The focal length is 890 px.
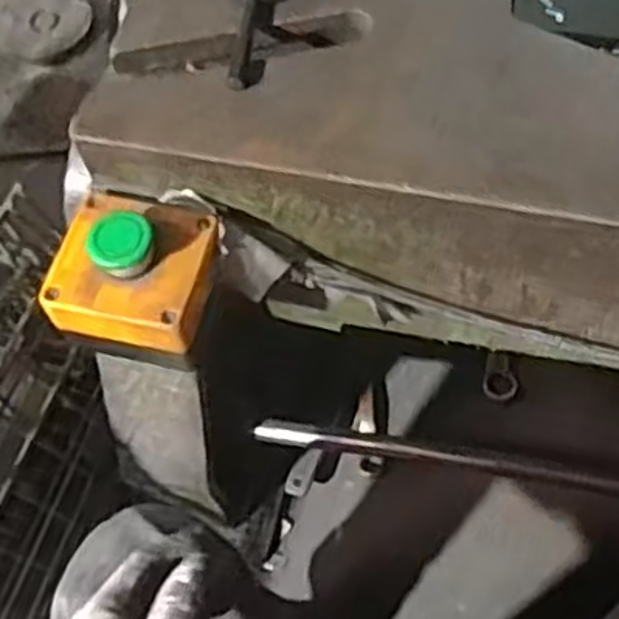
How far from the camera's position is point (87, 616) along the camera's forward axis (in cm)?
52.9

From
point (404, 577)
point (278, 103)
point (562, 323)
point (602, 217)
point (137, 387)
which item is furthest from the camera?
point (404, 577)

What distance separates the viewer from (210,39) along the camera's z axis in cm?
52.0

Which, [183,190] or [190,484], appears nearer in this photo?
[183,190]

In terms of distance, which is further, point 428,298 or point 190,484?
point 190,484

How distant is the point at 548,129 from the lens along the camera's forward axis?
1.556ft

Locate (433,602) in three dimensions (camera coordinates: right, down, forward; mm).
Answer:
(155, 353, 1113)

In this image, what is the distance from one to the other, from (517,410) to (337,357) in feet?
0.850

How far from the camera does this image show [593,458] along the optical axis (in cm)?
114.9

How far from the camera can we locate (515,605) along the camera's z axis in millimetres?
1106

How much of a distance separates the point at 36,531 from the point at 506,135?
796 millimetres

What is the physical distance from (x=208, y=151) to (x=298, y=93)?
0.195ft

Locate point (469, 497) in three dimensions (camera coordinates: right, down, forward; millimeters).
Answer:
(206, 237, 1145)

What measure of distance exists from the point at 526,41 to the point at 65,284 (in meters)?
0.292

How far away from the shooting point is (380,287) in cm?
57.3

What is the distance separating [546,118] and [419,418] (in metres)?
0.778

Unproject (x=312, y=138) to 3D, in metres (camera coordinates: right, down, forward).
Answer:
(0.002, -0.093, 0.479)

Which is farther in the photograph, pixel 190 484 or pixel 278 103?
pixel 190 484

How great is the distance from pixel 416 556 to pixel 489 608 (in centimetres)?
10.7

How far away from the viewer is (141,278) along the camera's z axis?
0.492m

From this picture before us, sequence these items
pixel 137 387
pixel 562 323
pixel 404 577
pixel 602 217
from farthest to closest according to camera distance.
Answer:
pixel 404 577, pixel 137 387, pixel 562 323, pixel 602 217

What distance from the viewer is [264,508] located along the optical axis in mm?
1139

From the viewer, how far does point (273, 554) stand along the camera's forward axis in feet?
3.743
